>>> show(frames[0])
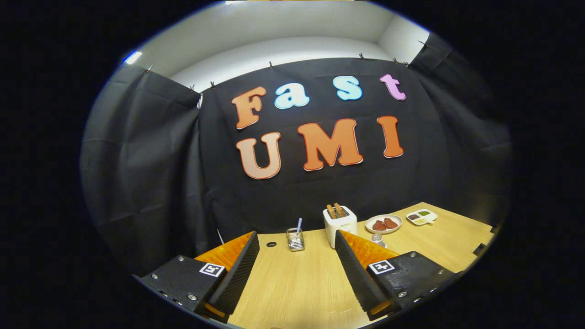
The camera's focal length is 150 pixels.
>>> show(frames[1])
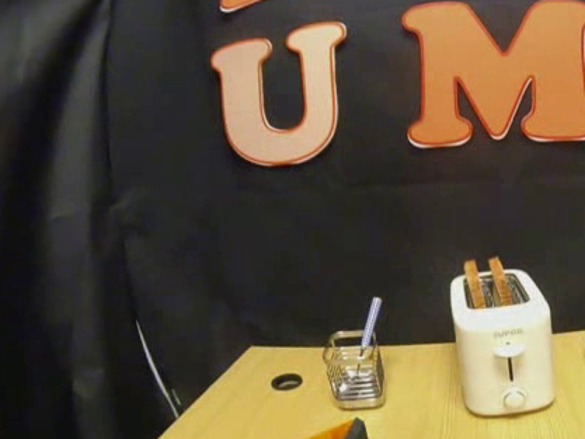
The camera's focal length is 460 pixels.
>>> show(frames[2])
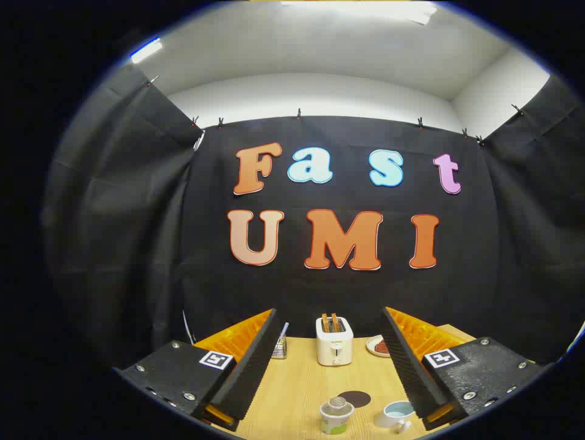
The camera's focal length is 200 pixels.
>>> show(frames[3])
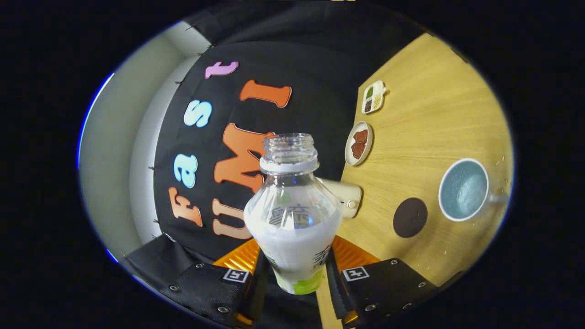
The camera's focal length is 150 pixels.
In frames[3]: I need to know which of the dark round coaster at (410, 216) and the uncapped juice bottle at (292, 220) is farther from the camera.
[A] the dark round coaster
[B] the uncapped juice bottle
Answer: A
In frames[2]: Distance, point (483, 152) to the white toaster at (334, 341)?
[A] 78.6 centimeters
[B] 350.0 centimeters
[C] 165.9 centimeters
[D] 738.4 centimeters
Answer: C
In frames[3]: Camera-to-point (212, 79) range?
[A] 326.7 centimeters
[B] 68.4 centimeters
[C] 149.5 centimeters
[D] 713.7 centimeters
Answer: B
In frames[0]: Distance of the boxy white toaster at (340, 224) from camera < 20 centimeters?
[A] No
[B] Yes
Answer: A
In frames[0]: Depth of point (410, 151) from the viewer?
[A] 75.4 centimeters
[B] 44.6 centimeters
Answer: A
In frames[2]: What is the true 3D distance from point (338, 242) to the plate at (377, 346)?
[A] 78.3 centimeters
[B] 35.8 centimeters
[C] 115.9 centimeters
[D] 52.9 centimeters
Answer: D
